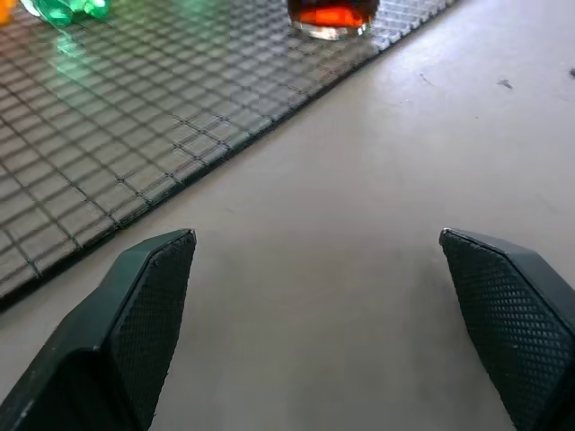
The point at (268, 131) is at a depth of 14 cm.
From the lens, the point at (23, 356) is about 9 cm away.
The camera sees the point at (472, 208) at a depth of 12 cm.
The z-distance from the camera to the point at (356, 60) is 18 cm.
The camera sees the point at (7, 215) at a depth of 11 cm.
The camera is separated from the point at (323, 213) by 12 cm.
